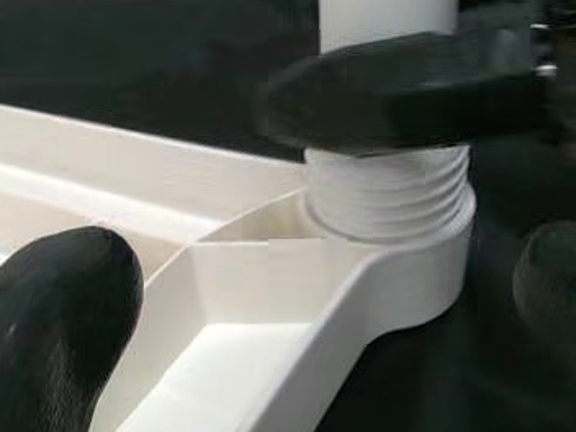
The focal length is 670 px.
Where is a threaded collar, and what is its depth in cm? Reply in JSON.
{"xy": [391, 189], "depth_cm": 18.2}
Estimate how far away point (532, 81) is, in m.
0.135
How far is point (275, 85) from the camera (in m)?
0.171
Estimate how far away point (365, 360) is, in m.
0.212
